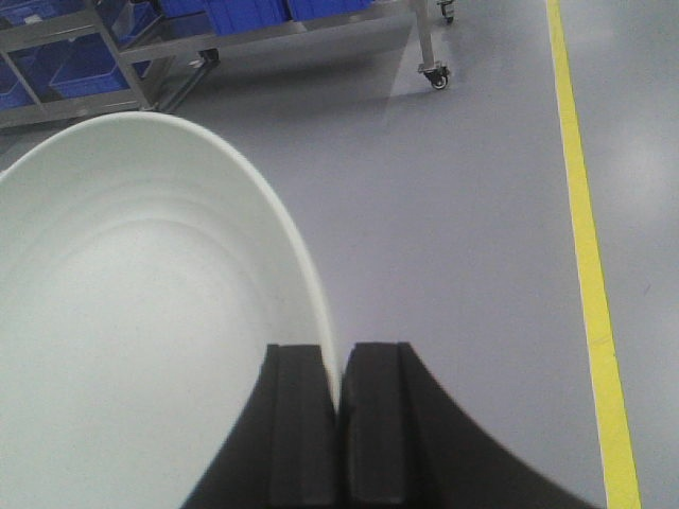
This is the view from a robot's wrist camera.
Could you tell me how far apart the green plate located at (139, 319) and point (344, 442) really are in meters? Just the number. 0.12
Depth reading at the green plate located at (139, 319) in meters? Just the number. 0.18
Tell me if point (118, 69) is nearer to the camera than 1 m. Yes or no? No
